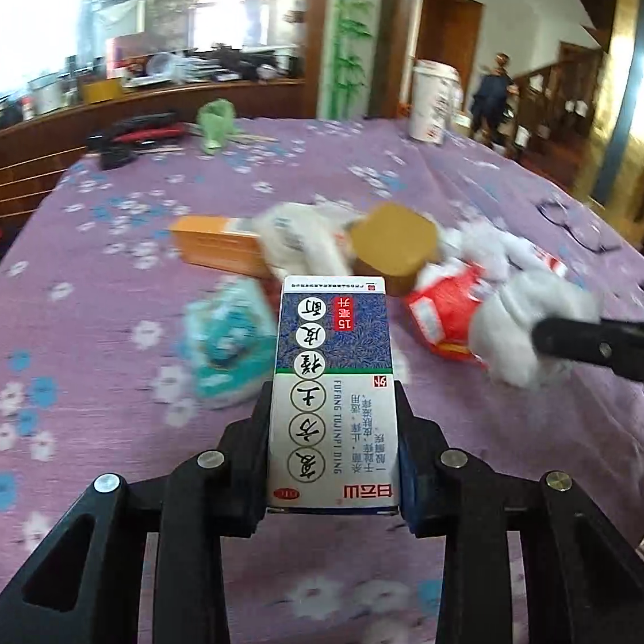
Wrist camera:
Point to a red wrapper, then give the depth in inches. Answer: (440,309), 9.7in
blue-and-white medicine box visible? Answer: yes
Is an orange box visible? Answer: yes
